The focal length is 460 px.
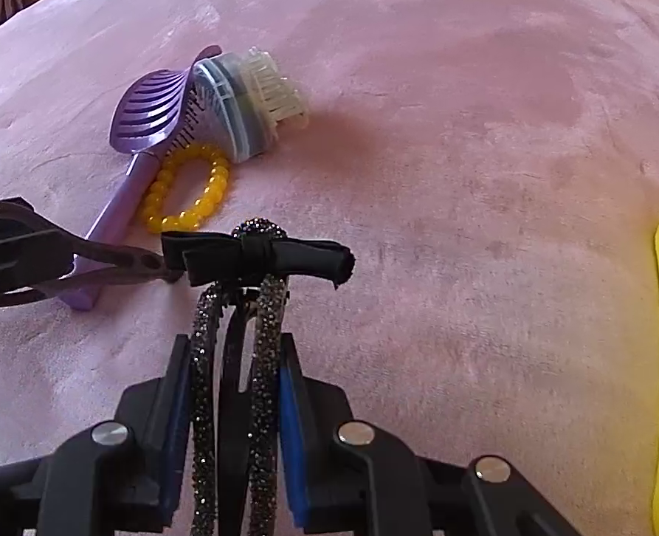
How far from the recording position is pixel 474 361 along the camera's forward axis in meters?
0.193

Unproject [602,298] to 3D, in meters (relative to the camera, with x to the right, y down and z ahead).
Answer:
(0.149, 0.019, 0.212)

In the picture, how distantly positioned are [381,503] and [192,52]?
1.526 ft

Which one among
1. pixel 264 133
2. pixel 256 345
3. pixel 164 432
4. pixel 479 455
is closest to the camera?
pixel 164 432

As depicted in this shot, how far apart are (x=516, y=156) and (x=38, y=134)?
41.0 centimetres

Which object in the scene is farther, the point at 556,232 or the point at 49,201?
the point at 49,201

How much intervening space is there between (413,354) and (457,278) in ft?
0.160

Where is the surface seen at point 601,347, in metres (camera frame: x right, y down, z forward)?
(0.138, 0.041, 0.195)

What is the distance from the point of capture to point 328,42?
393 mm

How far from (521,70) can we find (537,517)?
0.386 metres

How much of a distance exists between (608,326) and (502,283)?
65mm

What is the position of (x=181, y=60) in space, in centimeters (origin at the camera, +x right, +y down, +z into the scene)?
(-14.6, -21.3, 41.0)

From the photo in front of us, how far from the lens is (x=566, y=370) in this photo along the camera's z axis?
0.188m

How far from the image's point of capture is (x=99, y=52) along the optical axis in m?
0.468

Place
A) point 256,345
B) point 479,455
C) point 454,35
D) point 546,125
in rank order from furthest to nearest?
point 454,35 > point 546,125 > point 479,455 > point 256,345

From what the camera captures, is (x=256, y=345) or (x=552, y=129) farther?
(x=552, y=129)

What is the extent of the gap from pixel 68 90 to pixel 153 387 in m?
0.454

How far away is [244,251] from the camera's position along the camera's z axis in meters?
0.130

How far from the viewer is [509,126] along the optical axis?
11.80 inches

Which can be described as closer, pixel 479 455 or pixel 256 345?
pixel 256 345

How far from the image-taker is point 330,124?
0.306m

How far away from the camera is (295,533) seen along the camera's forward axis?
14.5 cm

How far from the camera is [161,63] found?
41.4 centimetres
